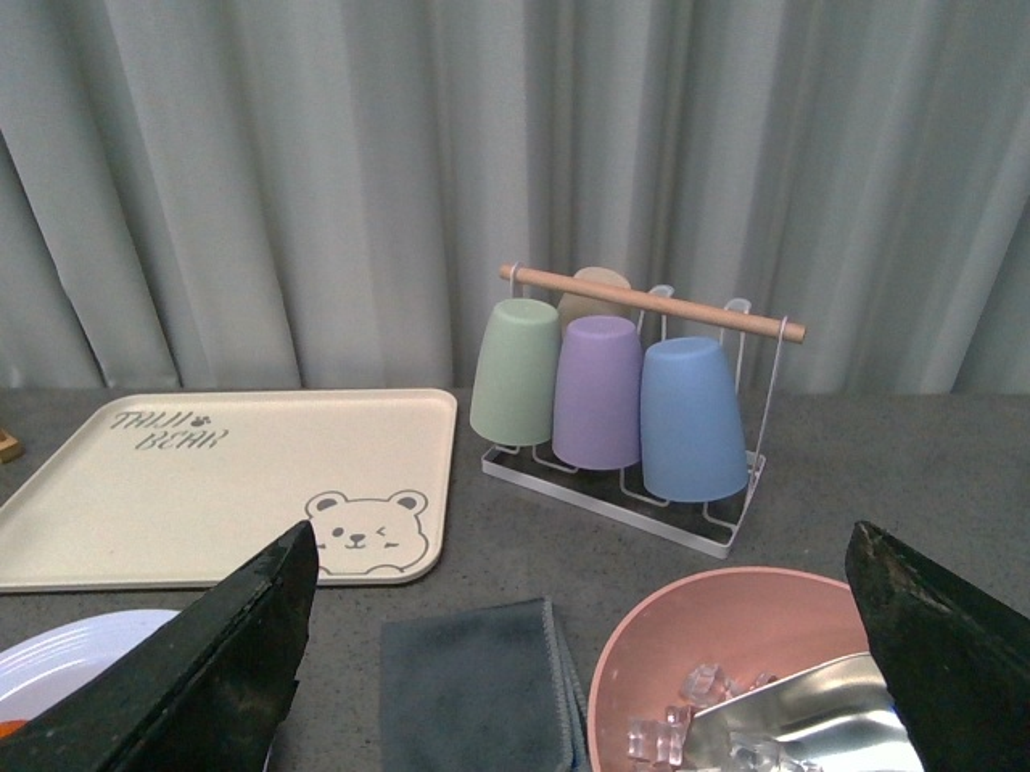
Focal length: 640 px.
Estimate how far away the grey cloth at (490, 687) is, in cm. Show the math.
Actual size ~ 12.2 cm
Edges: (382, 693), (578, 683)
Apparent size = sqrt((578 - 382)**2 + (693 - 683)**2) = 196 px
Distance from the camera = focal length * actual size / apparent size = 640 * 12.2 / 196 = 39.8 cm
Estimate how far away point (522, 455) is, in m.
0.612
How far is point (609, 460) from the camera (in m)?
0.502
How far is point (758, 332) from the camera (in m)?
0.466
